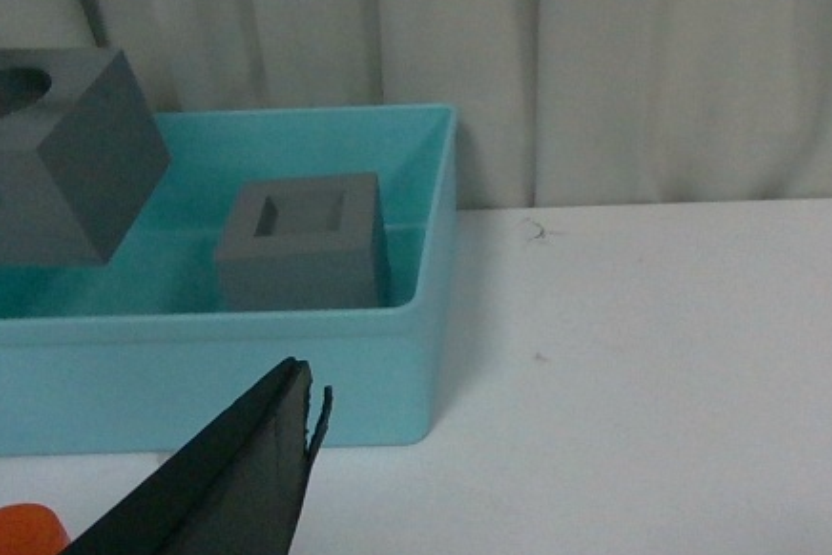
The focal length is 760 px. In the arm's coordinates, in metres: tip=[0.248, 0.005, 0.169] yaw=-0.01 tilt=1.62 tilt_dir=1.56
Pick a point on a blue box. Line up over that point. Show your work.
Blue box: at (115, 357)
Going straight down, the gripper lands: below the image
Offset right in the image ≈ -0.214 m
Offset up in the image ≈ 0.209 m
Image right, in the arm's axes = (cos(yaw), sin(yaw)) = (cos(-0.01), sin(-0.01)) = (1.000, -0.010)
Image up, in the arm's axes = (-sin(yaw), cos(yaw)) = (0.010, 1.000)
Move = offset right * image right + offset up * image up = -0.214 * (1.000, -0.010) + 0.209 * (0.010, 1.000) = (-0.212, 0.211) m
Goal = tip + move = (0.248, 0.005) + (-0.212, 0.211) = (0.036, 0.216) m
Distance to move = sqrt((-0.212)^2 + 0.211^2) = 0.299 m
Lined up before the move (within 0.02 m)? 0.299 >= 0.02, so no
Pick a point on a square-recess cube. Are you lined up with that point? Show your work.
Square-recess cube: at (302, 243)
Going straight down, the gripper lands: below the image
Offset right in the image ≈ -0.143 m
Offset up in the image ≈ 0.295 m
Image right, in the arm's axes = (cos(yaw), sin(yaw)) = (cos(-0.01), sin(-0.01)) = (1.000, -0.010)
Image up, in the arm's axes = (-sin(yaw), cos(yaw)) = (0.010, 1.000)
Move = offset right * image right + offset up * image up = -0.143 * (1.000, -0.010) + 0.295 * (0.010, 1.000) = (-0.140, 0.296) m
Goal = tip + move = (0.248, 0.005) + (-0.140, 0.296) = (0.108, 0.301) m
Distance to move = sqrt((-0.140)^2 + 0.296^2) = 0.327 m
Lined up (within 0.02 m)? 0.327 >= 0.02, so no
